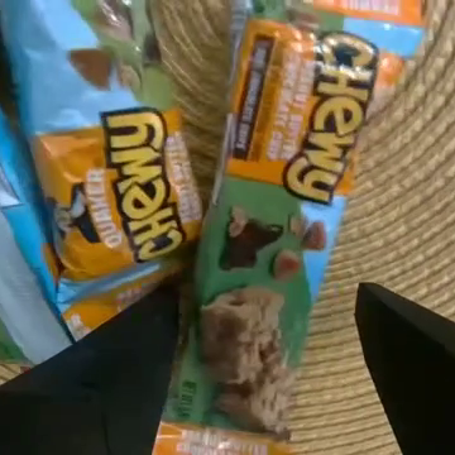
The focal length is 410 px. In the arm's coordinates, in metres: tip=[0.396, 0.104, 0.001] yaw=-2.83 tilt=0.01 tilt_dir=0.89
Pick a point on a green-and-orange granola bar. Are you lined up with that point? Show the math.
Green-and-orange granola bar: pixel (273, 253)
Where the gripper would land: (266, 299)
Gap right in the picture ≈ 0.000 m
Gap up in the picture ≈ 0.019 m
Picture right, in the arm's axes = (cos(yaw), sin(yaw)) = (cos(-2.83), sin(-2.83)) = (-0.952, -0.307)
Picture up, in the arm's axes = (-sin(yaw), cos(yaw)) = (0.307, -0.952)
Move = gap right * picture right + gap up * picture up = 0.000 * (-0.952, -0.307) + 0.019 * (0.307, -0.952) = (0.006, -0.018) m
New position = tip + move = (0.396, 0.104) + (0.006, -0.018) = (0.402, 0.086) m
Distance to move = sqrt(0.006^2 + (-0.018)^2) = 0.019 m
Lined up (within 0.02 m)? 0.019 < 0.02, so yes
